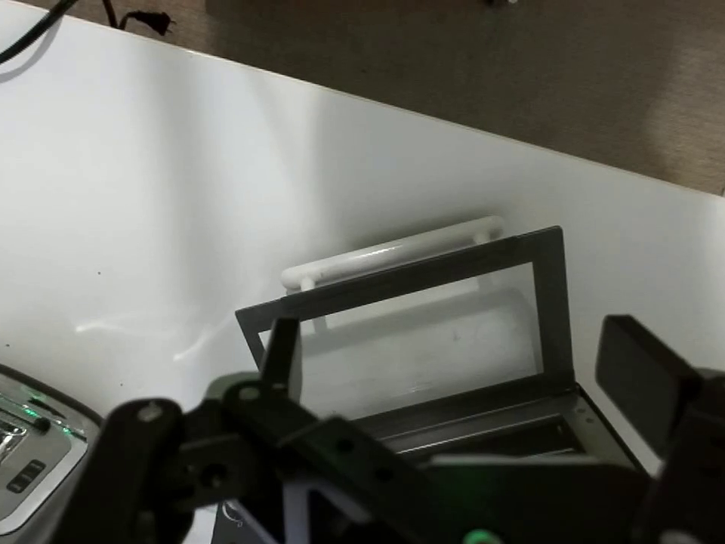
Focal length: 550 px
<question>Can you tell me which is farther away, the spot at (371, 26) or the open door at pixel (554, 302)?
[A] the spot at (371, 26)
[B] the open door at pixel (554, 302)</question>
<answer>A</answer>
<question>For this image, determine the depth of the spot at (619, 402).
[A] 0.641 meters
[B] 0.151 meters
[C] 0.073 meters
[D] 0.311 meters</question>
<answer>B</answer>
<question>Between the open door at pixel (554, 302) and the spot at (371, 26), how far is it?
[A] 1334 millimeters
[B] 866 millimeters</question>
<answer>B</answer>
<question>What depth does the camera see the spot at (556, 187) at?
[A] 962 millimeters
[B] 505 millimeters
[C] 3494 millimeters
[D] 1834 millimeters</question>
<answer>B</answer>
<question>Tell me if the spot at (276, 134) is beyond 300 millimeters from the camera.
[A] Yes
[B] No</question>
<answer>A</answer>
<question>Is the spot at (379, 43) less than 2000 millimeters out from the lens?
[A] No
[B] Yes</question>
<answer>B</answer>
